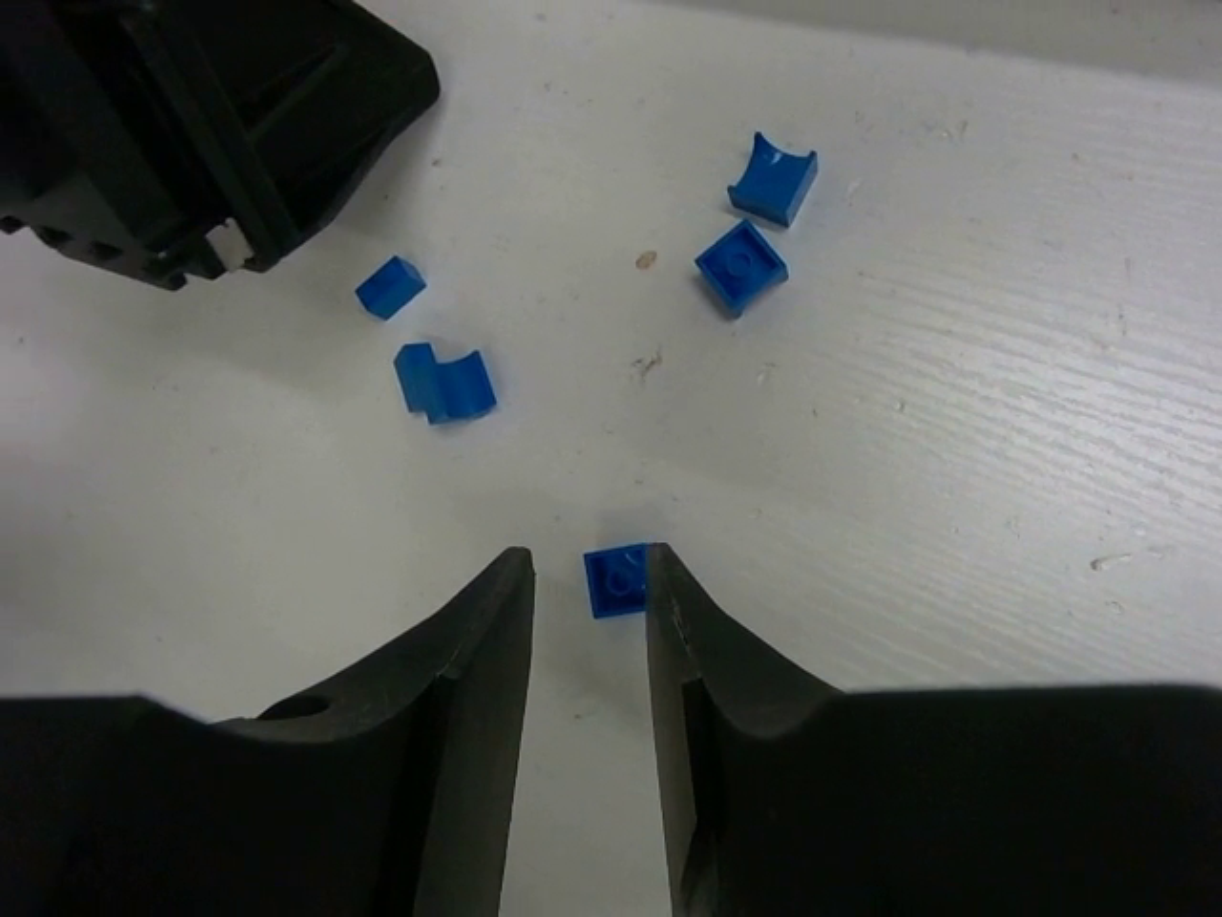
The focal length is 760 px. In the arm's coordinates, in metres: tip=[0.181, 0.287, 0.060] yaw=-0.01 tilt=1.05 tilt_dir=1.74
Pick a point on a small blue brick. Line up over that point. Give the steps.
Small blue brick: at (396, 281)
Where the gripper would land: (633, 563)
Gap right in the image ≈ -0.063 m
Gap up in the image ≈ 0.076 m
Image right, in the arm's axes = (cos(yaw), sin(yaw)) = (cos(-0.01), sin(-0.01)) = (1.000, -0.010)
Image up, in the arm's axes = (-sin(yaw), cos(yaw)) = (0.010, 1.000)
Move = gap right · image right + gap up · image up = -0.063 · (1.000, -0.010) + 0.076 · (0.010, 1.000) = (-0.062, 0.077) m
New position = tip + move = (0.181, 0.287) + (-0.062, 0.077) = (0.119, 0.364) m
Distance to move = √((-0.062)² + 0.077²) = 0.099 m
Lined up before the move (within 0.02 m)? 0.099 ≥ 0.02, so no
